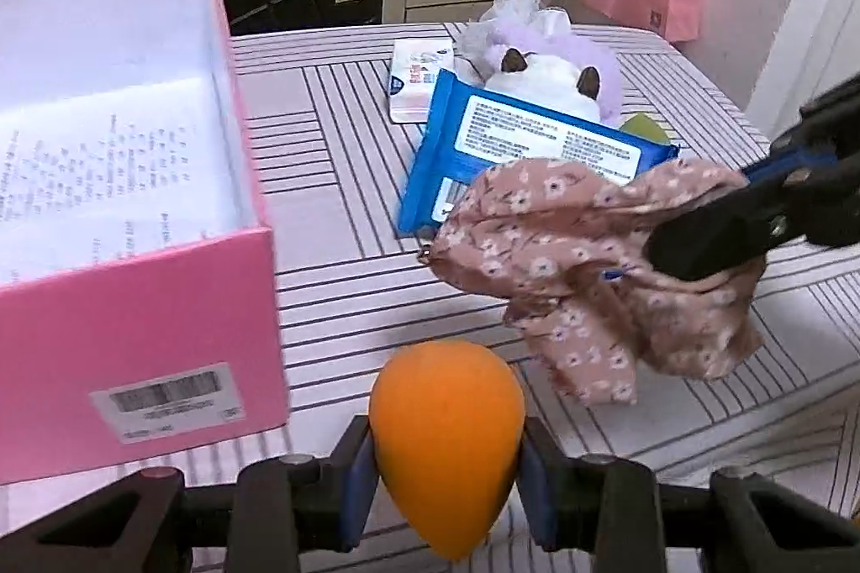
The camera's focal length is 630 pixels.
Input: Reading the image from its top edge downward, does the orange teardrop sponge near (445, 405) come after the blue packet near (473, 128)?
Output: Yes.
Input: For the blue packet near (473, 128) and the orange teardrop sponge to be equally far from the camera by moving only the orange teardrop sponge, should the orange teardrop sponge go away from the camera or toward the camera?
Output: Away from the camera.
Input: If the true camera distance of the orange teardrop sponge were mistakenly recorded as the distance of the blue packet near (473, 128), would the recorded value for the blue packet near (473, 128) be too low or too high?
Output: Too low.
